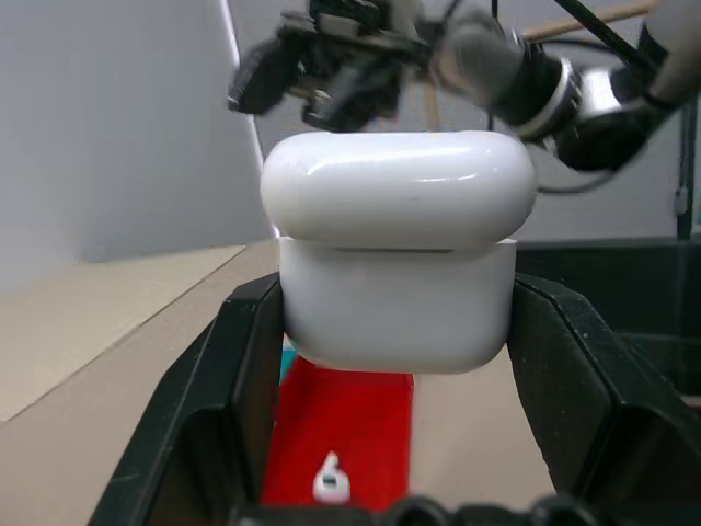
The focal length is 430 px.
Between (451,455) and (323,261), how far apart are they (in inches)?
6.53

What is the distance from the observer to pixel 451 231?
2.93 inches

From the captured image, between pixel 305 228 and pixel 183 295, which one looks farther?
pixel 183 295

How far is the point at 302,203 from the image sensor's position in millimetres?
74

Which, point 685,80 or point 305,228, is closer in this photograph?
point 305,228

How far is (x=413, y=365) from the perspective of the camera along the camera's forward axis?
0.285 ft

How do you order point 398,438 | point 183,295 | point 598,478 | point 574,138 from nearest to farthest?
1. point 598,478
2. point 398,438
3. point 574,138
4. point 183,295

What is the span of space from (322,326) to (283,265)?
15mm

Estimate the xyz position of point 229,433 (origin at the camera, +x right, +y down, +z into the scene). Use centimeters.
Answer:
(-1.7, 2.4, 6.1)

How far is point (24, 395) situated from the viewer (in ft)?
1.168

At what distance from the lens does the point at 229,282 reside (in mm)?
566

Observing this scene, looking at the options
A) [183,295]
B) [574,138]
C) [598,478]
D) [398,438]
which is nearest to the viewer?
[598,478]

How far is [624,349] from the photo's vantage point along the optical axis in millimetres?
65

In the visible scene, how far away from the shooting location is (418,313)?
85mm

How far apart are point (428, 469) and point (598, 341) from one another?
164 millimetres

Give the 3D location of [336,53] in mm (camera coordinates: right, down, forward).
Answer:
(-7, -106, 216)

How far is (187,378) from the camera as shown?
6.3cm

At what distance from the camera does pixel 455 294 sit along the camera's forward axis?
3.30 inches

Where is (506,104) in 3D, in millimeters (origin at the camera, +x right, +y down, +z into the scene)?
(112, -116, 311)

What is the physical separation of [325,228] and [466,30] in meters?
0.260

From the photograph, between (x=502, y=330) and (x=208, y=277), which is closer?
(x=502, y=330)
